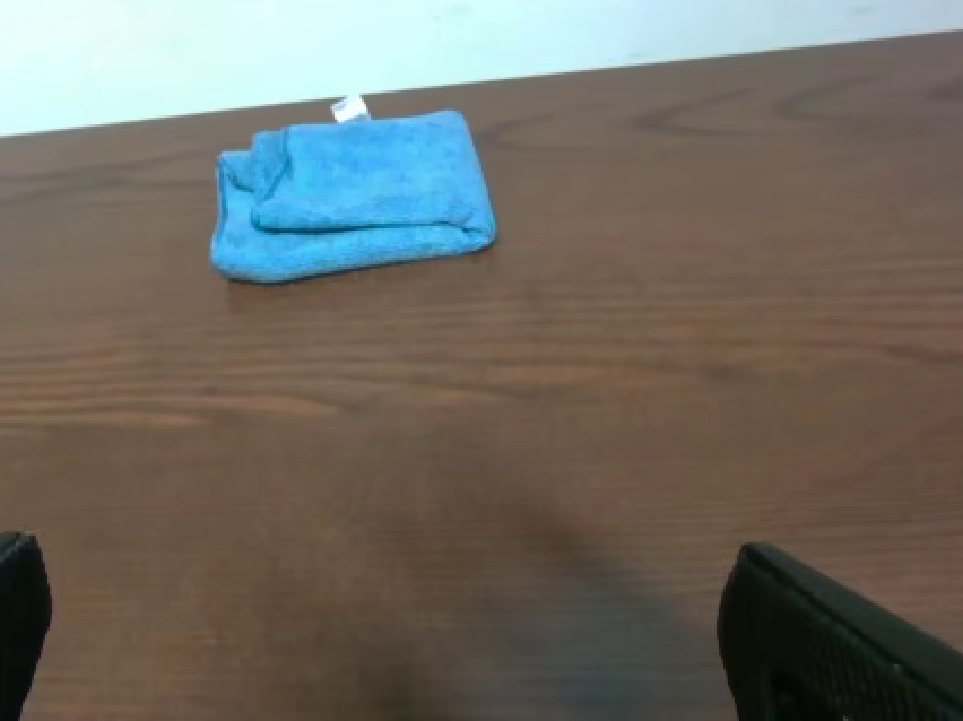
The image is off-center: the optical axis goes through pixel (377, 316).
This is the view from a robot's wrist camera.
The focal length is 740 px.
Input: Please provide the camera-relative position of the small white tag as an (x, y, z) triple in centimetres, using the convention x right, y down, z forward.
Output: (-1.8, -13.6, 49.3)
